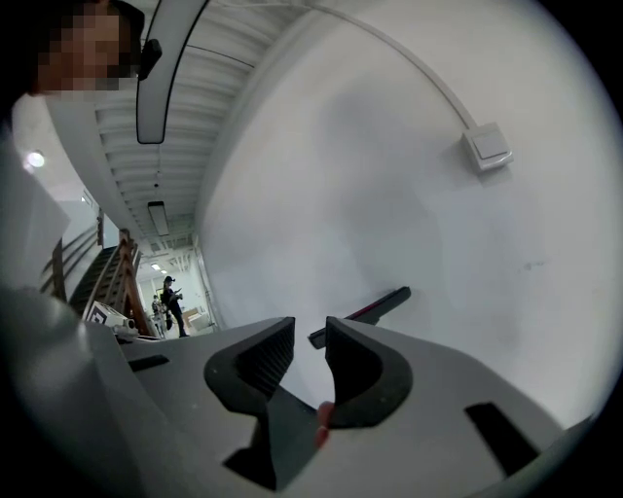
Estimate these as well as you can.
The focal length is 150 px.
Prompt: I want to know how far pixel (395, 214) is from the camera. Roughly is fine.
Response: Estimated at 34cm.

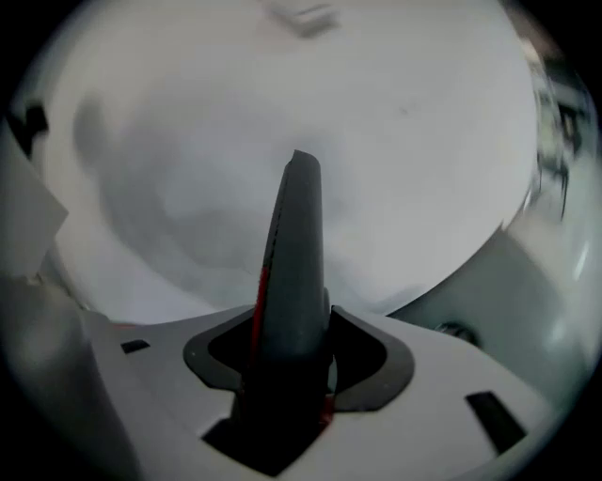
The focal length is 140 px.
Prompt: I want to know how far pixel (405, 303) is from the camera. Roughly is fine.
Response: Estimated at 70cm.

